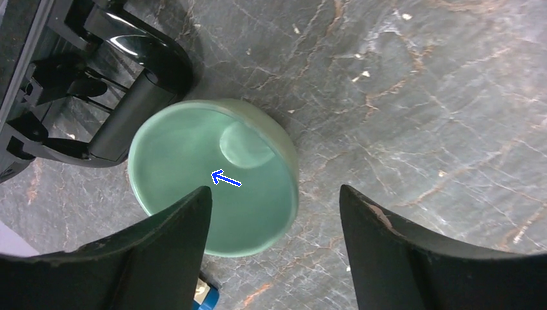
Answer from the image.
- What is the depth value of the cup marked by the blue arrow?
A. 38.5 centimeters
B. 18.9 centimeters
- B. 18.9 centimeters
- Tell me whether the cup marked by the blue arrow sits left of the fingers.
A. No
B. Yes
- B. Yes
